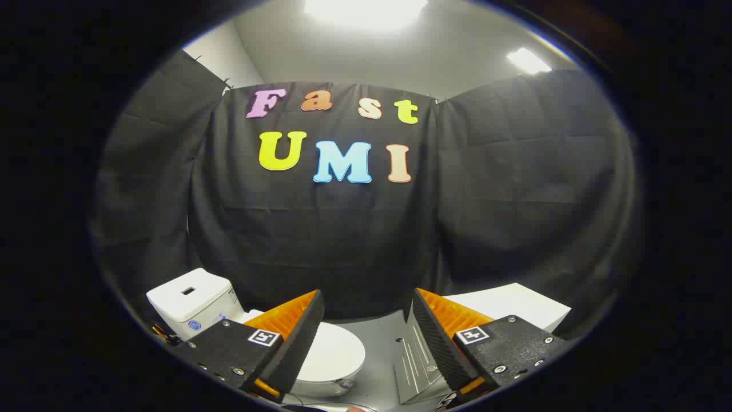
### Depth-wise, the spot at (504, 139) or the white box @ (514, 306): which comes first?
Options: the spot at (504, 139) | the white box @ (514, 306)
the white box @ (514, 306)

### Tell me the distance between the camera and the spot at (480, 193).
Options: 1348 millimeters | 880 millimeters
880 millimeters

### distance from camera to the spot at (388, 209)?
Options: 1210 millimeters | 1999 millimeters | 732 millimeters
1210 millimeters

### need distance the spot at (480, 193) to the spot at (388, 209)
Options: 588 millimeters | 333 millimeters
588 millimeters

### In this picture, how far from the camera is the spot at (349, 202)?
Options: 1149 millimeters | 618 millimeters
1149 millimeters

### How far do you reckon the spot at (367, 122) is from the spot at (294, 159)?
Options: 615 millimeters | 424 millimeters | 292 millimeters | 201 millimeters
615 millimeters

